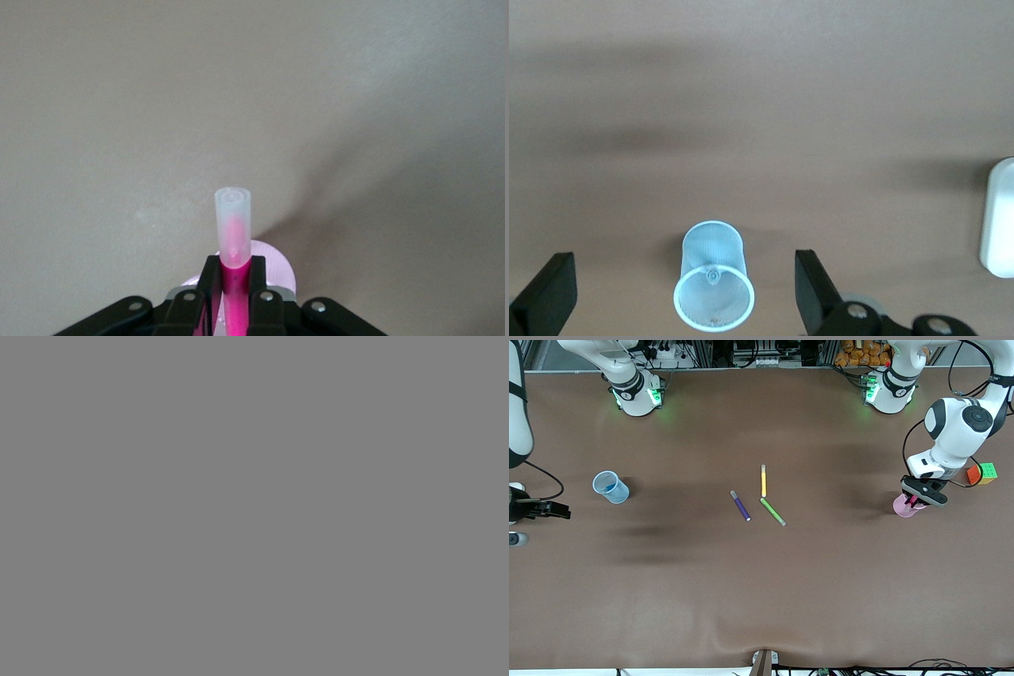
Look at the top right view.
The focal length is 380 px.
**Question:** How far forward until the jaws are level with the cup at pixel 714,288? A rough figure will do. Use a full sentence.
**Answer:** For the fingertips to be even with the cup at pixel 714,288, the arm must advance 0.30 meters.

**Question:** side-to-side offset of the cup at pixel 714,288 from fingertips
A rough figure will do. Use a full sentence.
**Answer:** I need to move sideways to line up with the cup at pixel 714,288, and the move is 0.02 meters to the right.

